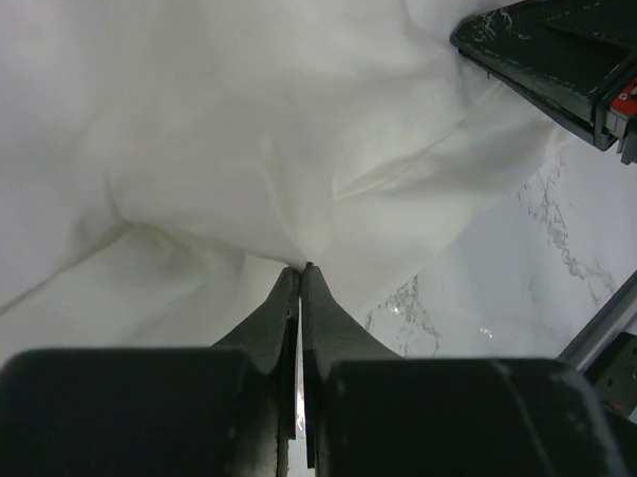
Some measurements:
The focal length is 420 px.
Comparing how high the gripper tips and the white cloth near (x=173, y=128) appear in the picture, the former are lower.
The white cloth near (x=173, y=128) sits 15.6 cm from the camera.
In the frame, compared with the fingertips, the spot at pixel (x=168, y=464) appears lower.
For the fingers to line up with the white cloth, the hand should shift 4.8 cm left.
